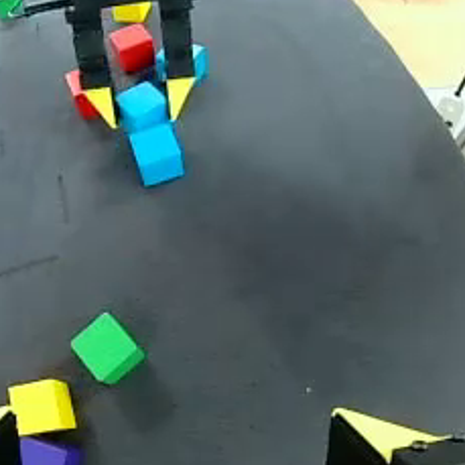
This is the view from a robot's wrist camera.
**Question:** A mislabeled point sits on the yellow cube seen at (41, 403) although it was supposed to mark the red cube seen at (133, 41). Is the mistake an offset to the left or right?
**Answer:** left

**Question:** Which is horizontally closer to the image's right edge, the blue cube seen at (159, 157) or the yellow cube seen at (41, 403)?
**Answer:** the blue cube

